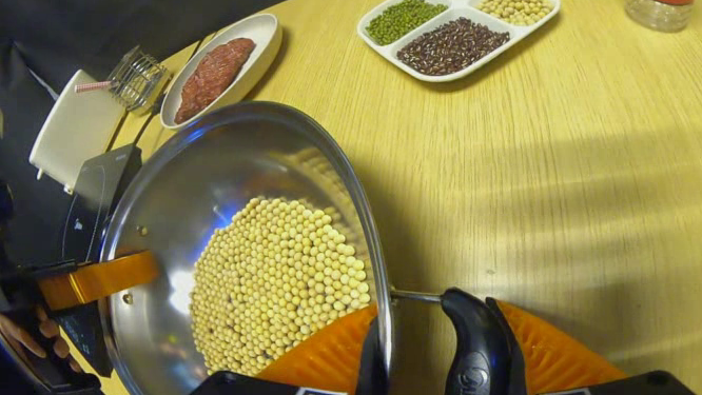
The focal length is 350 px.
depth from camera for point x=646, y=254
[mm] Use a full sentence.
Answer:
Point x=646, y=254 lies at roughly 122 mm from the camera.
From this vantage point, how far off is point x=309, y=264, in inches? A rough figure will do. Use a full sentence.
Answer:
From where the picture was taken, point x=309, y=264 is about 9 in away.
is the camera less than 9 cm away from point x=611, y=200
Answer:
No
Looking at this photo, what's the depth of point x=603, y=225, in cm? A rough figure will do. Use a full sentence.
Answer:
In this image, the depth of point x=603, y=225 is roughly 14 cm.
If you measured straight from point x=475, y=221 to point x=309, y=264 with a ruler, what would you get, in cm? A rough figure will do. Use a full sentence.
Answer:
Measured in 3D, the distance from point x=475, y=221 to point x=309, y=264 is 12 cm.
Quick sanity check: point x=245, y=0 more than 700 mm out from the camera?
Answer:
No
